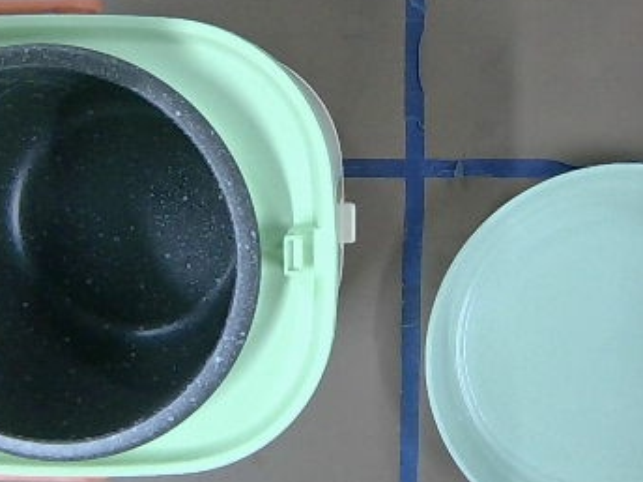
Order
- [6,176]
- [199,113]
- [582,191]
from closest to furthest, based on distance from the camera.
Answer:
[199,113]
[6,176]
[582,191]

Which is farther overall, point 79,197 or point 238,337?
point 79,197

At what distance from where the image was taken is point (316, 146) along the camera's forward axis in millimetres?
304

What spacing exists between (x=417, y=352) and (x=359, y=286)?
0.156 feet

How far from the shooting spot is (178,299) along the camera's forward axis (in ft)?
1.324

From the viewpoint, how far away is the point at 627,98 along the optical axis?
440 millimetres

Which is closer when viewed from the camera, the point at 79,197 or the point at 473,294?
the point at 79,197

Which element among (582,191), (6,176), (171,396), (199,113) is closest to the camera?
(199,113)

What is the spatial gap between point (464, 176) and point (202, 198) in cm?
14.3

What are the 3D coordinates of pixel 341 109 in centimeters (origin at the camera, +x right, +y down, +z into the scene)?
(1.0, -7.0, 45.4)

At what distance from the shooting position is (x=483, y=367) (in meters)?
0.458

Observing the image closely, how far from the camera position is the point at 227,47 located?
0.300 metres

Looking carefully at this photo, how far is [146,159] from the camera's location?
396 mm

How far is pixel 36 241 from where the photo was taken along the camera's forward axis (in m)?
0.403

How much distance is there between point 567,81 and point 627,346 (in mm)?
144

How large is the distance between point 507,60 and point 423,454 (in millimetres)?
219

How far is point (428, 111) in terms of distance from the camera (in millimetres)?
450

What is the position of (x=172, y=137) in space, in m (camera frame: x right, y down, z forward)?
(-0.066, -0.047, 0.390)

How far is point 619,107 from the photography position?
0.441 metres

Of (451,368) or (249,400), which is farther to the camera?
(451,368)

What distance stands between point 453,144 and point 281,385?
0.188m

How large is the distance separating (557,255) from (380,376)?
0.116m

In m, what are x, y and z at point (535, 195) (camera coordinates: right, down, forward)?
(0.108, -0.023, 0.432)
